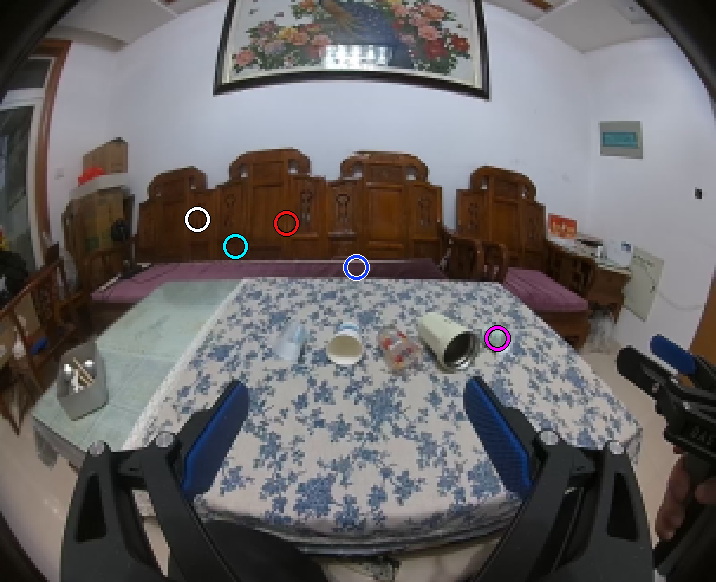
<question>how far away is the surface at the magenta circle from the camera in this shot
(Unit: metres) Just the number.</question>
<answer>0.56</answer>
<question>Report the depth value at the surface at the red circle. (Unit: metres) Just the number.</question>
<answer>1.55</answer>
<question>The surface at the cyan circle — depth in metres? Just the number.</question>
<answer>1.56</answer>
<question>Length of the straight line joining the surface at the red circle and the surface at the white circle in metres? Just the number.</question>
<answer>0.63</answer>
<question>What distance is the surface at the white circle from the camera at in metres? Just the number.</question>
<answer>1.52</answer>
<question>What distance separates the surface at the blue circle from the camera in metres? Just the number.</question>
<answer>1.45</answer>
